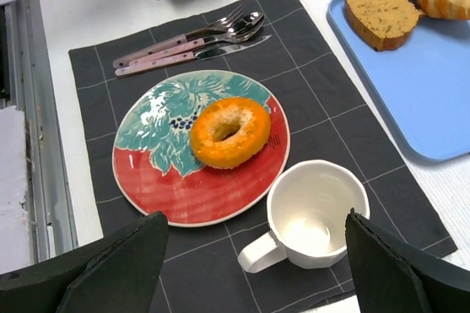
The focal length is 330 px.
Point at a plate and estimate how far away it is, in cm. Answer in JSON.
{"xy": [169, 191], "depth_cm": 39.4}
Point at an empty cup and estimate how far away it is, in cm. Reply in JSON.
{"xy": [316, 213], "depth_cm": 34.3}
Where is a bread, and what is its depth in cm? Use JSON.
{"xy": [229, 132], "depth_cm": 39.5}
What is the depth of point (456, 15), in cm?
43.9
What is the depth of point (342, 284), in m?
0.345
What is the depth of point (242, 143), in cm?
37.5
